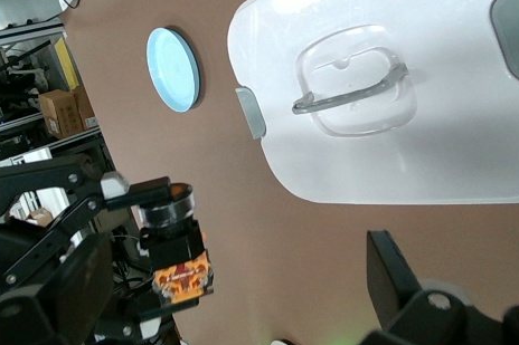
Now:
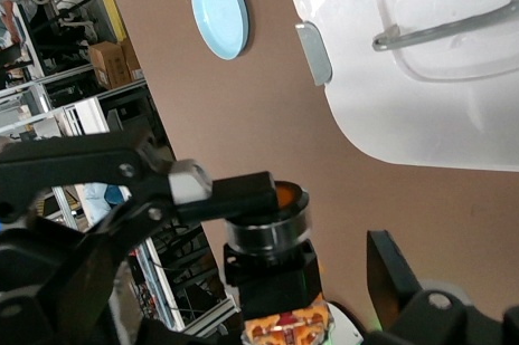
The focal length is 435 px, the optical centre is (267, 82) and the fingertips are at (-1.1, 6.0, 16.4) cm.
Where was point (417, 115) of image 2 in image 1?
[331, 162]
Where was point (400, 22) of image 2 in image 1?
[314, 90]
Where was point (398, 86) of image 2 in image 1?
[316, 139]
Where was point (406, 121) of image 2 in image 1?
[323, 167]
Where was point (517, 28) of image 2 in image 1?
[390, 97]
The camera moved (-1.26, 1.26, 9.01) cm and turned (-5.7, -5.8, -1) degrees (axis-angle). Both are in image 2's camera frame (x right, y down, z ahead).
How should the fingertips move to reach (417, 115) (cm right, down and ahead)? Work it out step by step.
Match in image 1: (331, 162)
Lens distortion: small
Without the rotation = (331, 162) rotated by (5.7, 5.8, 1) degrees = (375, 121)
Shift in x = 375 - 417 = -42 px
Pixels from centre = 375 - 267 = 108 px
Depth = (focal length * move right - pixels from centre * move ahead) / shift = (435 * (-1.26) - 108 * 9.01) / (-42) = (-548.1 - 973.08) / (-42) = -1521.18 / (-42) = 36.2 cm
Right of the camera = (x - centre x) * depth / focal length = (417 - 267) * 36.2 / 435 = 12.5 cm
Down from the camera = (y - centre y) * depth / focal length = (115 - 82) * 36.2 / 435 = 2.7 cm
Offset = (right, down, depth) - fingertips = (12.5, 2.7, 36.2) - (-1.1, 6.0, 16.4) = (13.6, -3.3, 19.8) cm
If I closed now, would that point be between the fingertips? no
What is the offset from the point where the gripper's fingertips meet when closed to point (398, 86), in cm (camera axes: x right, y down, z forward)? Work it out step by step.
Match in image 1: (316, 139)
Lens distortion: small
Without the rotation = (316, 139) rotated by (5.7, 5.8, 1) degrees = (360, 97)
Shift in x = 360 - 398 = -38 px
Pixels from centre = 360 - 267 = 93 px
Depth = (focal length * move right - pixels from centre * move ahead) / shift = (435 * (-1.26) - 93 * 9.01) / (-38) = (-548.1 - 837.93) / (-38) = -1386.03 / (-38) = 36.5 cm
Right of the camera = (x - centre x) * depth / focal length = (398 - 267) * 36.5 / 435 = 11.0 cm
Down from the camera = (y - centre y) * depth / focal length = (86 - 82) * 36.5 / 435 = 0.3 cm
Offset = (right, down, depth) - fingertips = (11.0, 0.3, 36.5) - (-1.1, 6.0, 16.4) = (12.1, -5.7, 20.1) cm
If I closed now, would that point be between the fingertips? no
